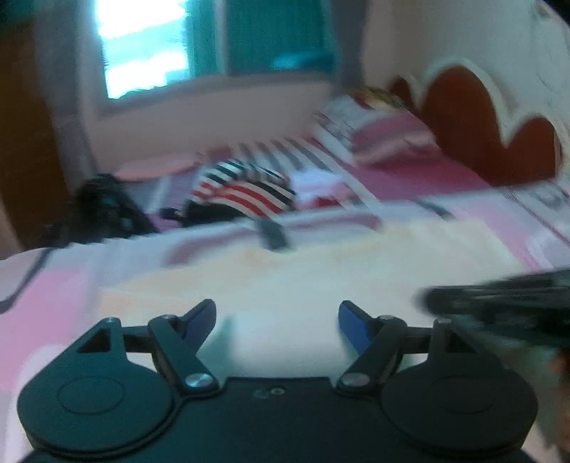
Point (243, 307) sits 19 cm from the camera.
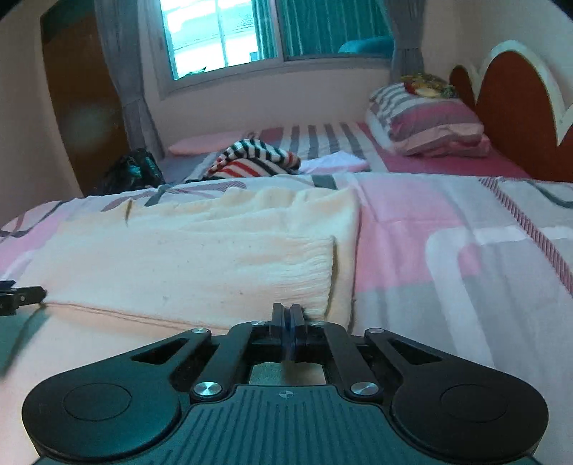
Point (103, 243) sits 28 cm from the camera.
